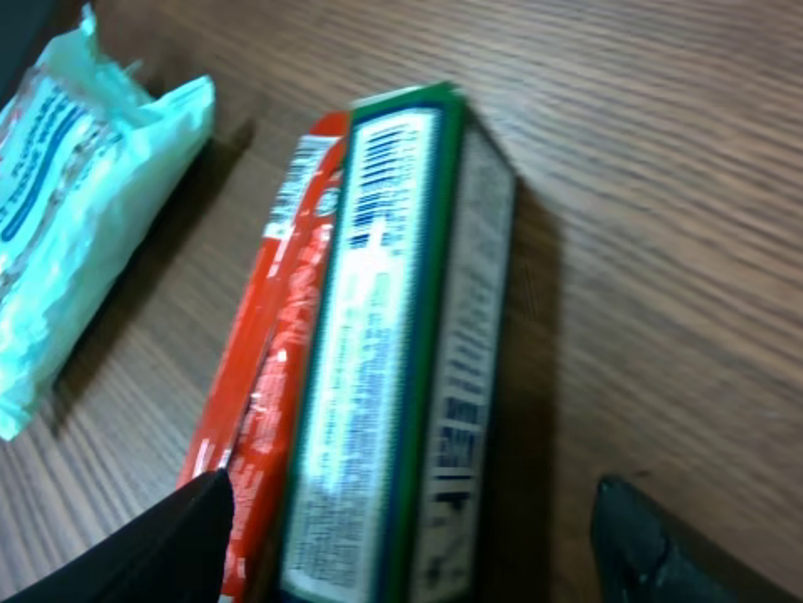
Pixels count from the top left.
Operator: For someone standing opposite the camera and facing it, is the teal wipes pack at (91, 144) to their left or right of the barcode at (313, 144)?
Robot: right
Operator: If you subtract the horizontal image position of the barcode at (313, 144) from that of the teal wipes pack at (91, 144), measured from the left edge, is the result positive?
Robot: no
